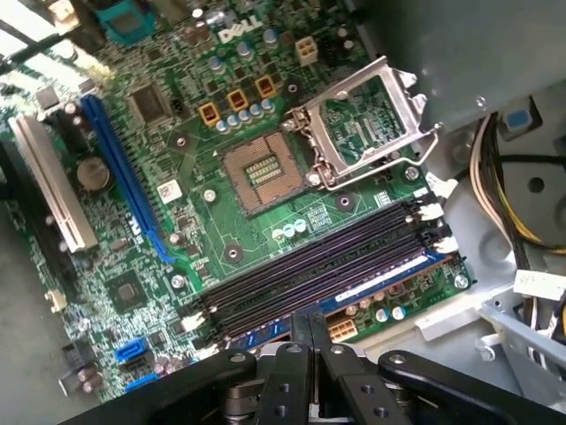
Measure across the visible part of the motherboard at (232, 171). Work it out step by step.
Real size: about 25.1 cm
Edge pixels: (16, 227), (418, 124)
Apparent size = sqrt((418 - 16)^2 + (227 - 124)^2) = 415 px
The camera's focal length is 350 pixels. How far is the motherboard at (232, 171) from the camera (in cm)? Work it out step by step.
Distance = focal length * real size / apparent size = 350 * 25.1 / 415 = 21.2 cm
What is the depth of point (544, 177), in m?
0.218
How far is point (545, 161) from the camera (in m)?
0.216
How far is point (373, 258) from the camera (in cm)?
20.8
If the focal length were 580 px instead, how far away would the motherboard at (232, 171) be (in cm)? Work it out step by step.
Distance = focal length * real size / apparent size = 580 * 25.1 / 415 = 35.1 cm
